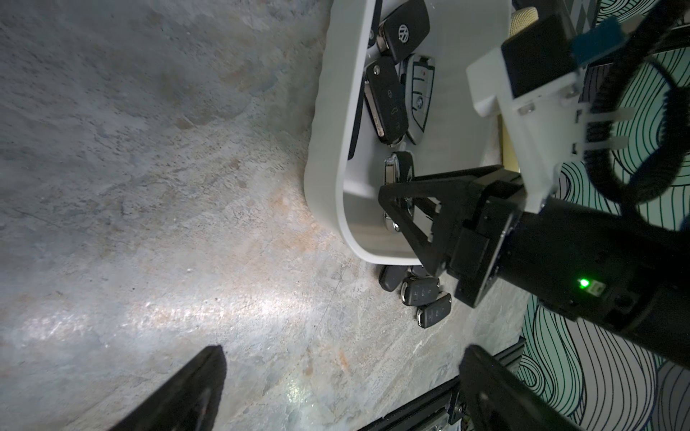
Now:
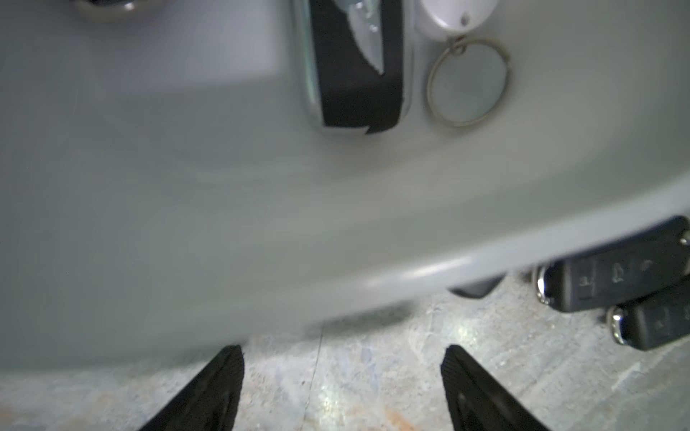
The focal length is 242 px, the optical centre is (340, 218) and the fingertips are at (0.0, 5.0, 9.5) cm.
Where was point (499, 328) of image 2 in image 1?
[386, 313]
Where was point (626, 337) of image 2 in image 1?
[421, 322]
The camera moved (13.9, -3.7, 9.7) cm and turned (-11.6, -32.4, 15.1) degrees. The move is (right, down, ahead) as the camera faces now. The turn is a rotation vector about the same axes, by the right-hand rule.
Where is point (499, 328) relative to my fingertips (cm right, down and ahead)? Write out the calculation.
Match in image 1: (386, 313)
Lens distortion: small
With the camera's turn undone = (386, 313) rotated by (11.6, 32.4, -15.1) degrees = (584, 242)
Disparity in y = 242 - 328 = -86 px
Pixels from centre = 242 - 218 = 24 px
Depth = (focal length * move down - pixels from centre * move ahead) / disparity = (242 * (-3.7) - 24 * 9.7) / (-86) = (-895.4 - 232.8) / (-86) = -1128.2 / (-86) = 13.1 cm
Right of the camera ~ 8.6 cm
Down from the camera ~ 5.6 cm
From the fingertips = (right, down, depth) - fingertips = (8.6, 5.6, 13.1) - (0.0, 5.0, 9.5) = (8.6, 0.6, 3.6) cm
Between the fingers? no
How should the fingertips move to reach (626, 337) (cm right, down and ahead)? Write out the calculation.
Match in image 1: (421, 322)
Lens distortion: small
With the camera's turn undone = (421, 322) rotated by (11.6, 32.4, -15.1) degrees = (655, 247)
Disparity in y = 247 - 337 = -90 px
Pixels from centre = 247 - 218 = 29 px
Depth = (focal length * move down - pixels from centre * move ahead) / disparity = (242 * (-3.7) - 29 * 9.7) / (-90) = (-895.4 - 281.3) / (-90) = -1176.7 / (-90) = 13.1 cm
Right of the camera ~ 15.6 cm
Down from the camera ~ 6.0 cm
From the fingertips = (right, down, depth) - fingertips = (15.6, 6.0, 13.1) - (0.0, 5.0, 9.5) = (15.6, 1.0, 3.6) cm
Between the fingers? no
